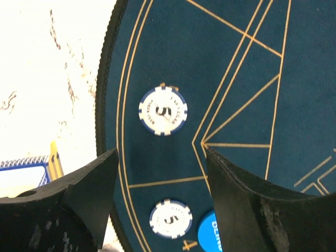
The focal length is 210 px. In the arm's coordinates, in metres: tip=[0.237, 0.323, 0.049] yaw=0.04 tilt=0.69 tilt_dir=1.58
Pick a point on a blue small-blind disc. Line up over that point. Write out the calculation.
Blue small-blind disc: pixel (213, 231)
Spot straight below the gripper: (162, 144)
Gap right in the image ≈ 0.045 m
Gap up in the image ≈ -0.084 m
Image right, in the arm's axes = (cos(yaw), sin(yaw)) = (cos(0.04), sin(0.04)) = (0.999, 0.040)
Image up, in the arm's axes = (-sin(yaw), cos(yaw)) = (-0.040, 0.999)
Move = gap right × image right + gap up × image up = 0.045 × (0.999, 0.040) + (-0.084) × (-0.040, 0.999) = (0.048, -0.082) m
Goal = tip + move = (0.237, 0.323) + (0.048, -0.082) = (0.285, 0.241) m
Distance to move = √(0.048² + (-0.082)²) = 0.095 m
Lined up to begin with (within 0.02 m)? 0.095 ≥ 0.02, so no
